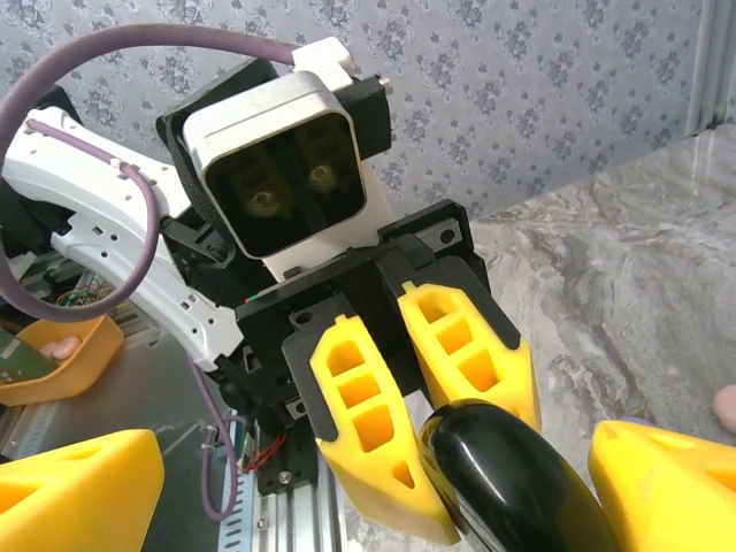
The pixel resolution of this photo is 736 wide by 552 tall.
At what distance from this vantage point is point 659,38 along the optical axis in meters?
0.671

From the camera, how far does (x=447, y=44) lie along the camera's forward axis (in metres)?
0.630

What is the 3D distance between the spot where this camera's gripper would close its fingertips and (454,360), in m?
0.039

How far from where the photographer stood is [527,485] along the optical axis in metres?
0.074

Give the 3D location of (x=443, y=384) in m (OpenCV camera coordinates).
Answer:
(0.020, 0.029, 0.120)

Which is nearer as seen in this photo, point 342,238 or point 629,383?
point 342,238

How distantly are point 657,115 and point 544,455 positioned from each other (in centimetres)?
86.5

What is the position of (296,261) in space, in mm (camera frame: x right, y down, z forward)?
(-27, -5, 162)

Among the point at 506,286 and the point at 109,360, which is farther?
the point at 109,360

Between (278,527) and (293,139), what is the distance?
476mm

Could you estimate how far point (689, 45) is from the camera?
0.685 meters

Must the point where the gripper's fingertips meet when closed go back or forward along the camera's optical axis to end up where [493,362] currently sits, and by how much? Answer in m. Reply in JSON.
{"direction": "forward", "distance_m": 0.029}

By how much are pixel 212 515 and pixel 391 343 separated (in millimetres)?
449

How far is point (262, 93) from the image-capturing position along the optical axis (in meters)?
0.114

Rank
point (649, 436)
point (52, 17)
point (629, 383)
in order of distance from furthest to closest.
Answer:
point (52, 17) → point (629, 383) → point (649, 436)

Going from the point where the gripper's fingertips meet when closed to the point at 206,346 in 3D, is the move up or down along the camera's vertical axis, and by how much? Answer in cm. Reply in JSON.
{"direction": "down", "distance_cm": 3.6}

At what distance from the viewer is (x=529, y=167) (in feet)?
2.526

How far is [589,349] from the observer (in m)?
0.501

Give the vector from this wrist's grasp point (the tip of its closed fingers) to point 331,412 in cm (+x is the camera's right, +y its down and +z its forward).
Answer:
(-1.1, 0.0, 2.2)

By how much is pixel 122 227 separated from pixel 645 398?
0.510m

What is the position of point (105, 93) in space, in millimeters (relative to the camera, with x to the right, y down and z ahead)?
(-358, -245, 600)

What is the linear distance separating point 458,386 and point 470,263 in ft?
0.246

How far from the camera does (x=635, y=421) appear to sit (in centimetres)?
41.3

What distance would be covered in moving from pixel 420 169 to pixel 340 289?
2.027 feet

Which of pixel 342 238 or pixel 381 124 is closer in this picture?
pixel 381 124

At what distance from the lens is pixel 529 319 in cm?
55.9

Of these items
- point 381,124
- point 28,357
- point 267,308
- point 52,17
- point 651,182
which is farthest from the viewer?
point 28,357
